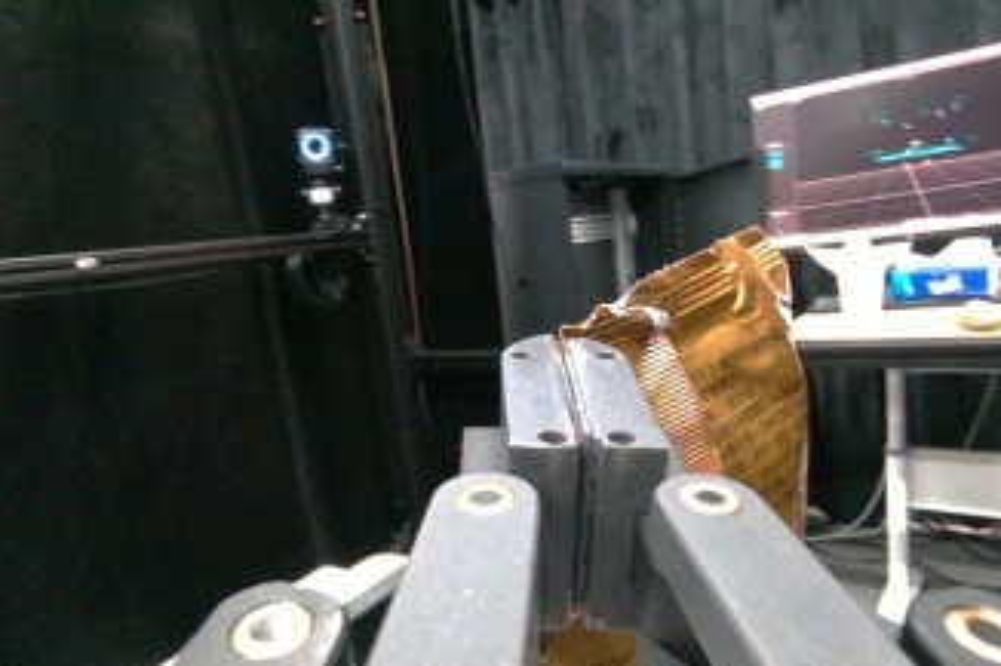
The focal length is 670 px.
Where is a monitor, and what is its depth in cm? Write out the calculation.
Location: (941, 145)
Edge pixels: (922, 61), (947, 231)
Size in the image = √((947 − 922)² + (231 − 61)²) = 172 px
Real size ≈ 34.2 cm
Depth = focal length × real size / size in the image = 670 × 34.2 / 172 = 133.2 cm
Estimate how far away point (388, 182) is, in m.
1.58
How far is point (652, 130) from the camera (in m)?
2.10
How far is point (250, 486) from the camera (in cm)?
142.2
